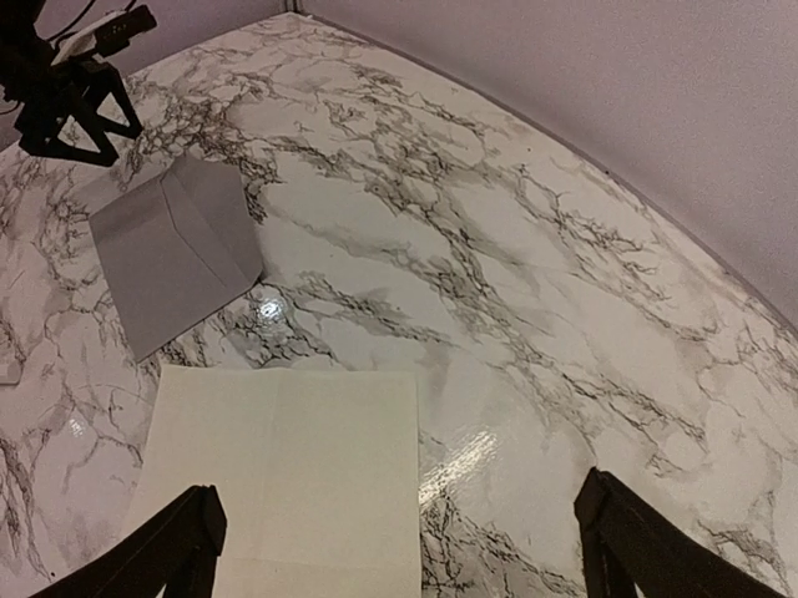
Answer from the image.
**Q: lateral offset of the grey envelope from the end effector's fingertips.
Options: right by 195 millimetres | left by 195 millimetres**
left by 195 millimetres

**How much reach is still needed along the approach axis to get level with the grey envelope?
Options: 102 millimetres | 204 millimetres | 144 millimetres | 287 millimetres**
287 millimetres

